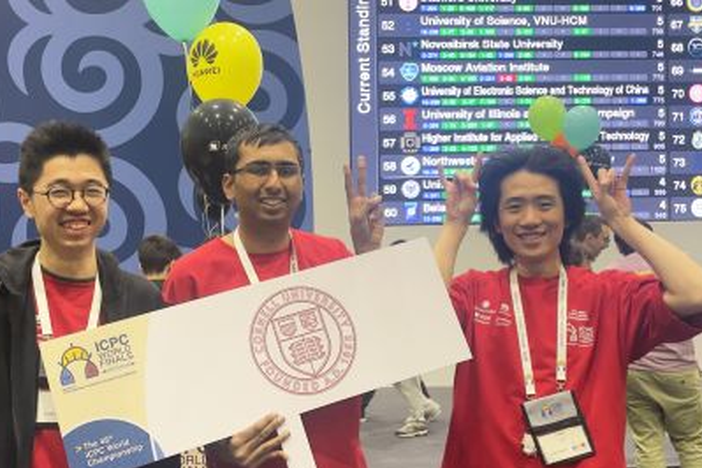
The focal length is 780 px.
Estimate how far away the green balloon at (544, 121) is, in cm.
463.7
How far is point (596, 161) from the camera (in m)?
5.020
